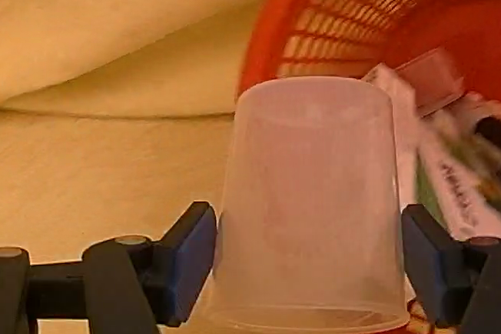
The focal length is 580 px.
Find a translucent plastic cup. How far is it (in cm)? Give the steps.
Pixel: (313, 196)
Edges: (307, 332), (322, 76)
Size in pixels = √((322 - 307)² + (332 - 76)²) = 256 px
True size ≈ 6.7 cm
Depth = focal length × true size / size in pixels = 580 × 6.7 / 256 = 15.2 cm
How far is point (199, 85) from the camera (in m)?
0.375
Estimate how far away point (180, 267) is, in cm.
10.7
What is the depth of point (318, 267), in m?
0.130
